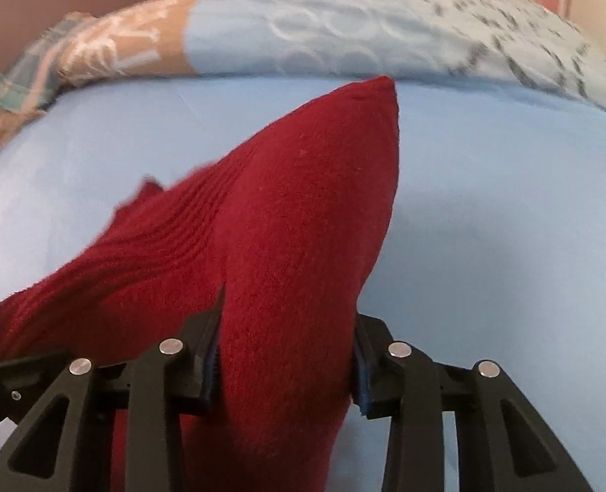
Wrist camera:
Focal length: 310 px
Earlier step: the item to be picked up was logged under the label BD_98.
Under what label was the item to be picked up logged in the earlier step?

BD_98

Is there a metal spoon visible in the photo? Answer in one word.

No

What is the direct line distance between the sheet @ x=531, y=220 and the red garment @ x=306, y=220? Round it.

Somewhere around 28 cm.

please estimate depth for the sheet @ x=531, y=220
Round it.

The depth is 25 cm.

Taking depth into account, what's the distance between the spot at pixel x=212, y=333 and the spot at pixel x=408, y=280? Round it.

About 19 cm apart.

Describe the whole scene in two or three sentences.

A black gripper is pinching a piece of red knitted fabric, which bunches up between its jaws. Behind it is a plain light blue surface, with a patterned, multicolored fabric along the far edge.

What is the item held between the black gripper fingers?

A red knitted fabric item

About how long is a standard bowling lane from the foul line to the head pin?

A standard bowling lane is about 18 meters (60 feet) long from the foul line to the head pin.

